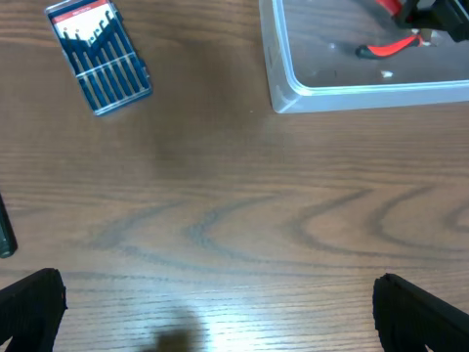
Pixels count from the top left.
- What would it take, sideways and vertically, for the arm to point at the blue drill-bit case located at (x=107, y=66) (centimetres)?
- 12.3 cm to the left and 2.7 cm up
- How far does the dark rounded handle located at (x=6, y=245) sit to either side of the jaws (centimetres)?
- 21.5 cm to the left
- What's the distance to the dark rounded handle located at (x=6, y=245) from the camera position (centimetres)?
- 31.7 cm
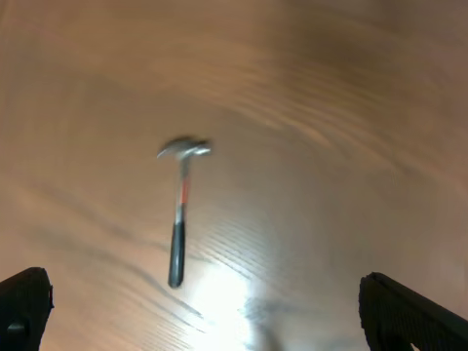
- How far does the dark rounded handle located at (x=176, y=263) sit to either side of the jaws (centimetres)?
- 3.7 cm to the left
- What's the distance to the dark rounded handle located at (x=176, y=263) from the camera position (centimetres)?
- 40.2 cm
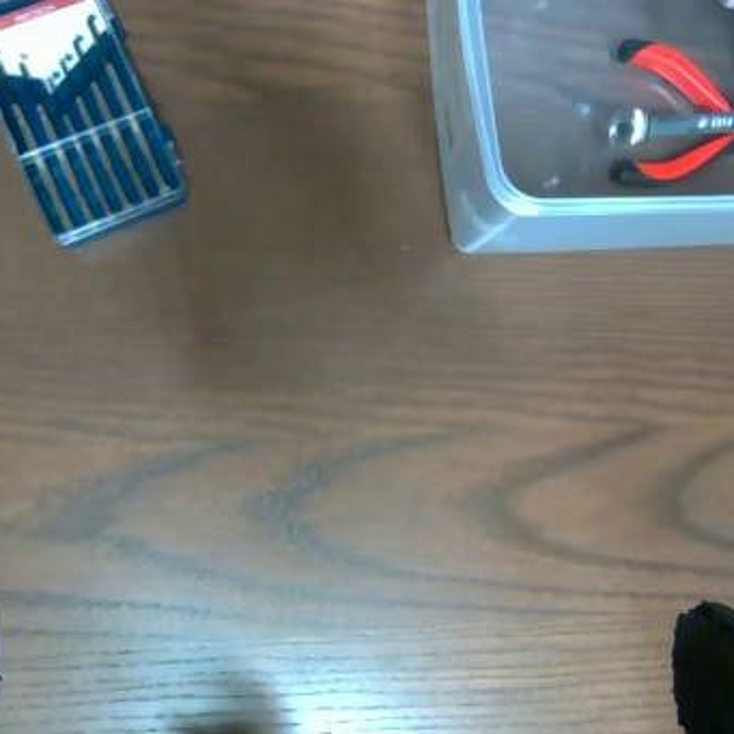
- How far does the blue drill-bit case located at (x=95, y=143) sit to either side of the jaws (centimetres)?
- 11.9 cm to the left
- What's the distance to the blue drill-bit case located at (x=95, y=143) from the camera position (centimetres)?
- 34.5 cm
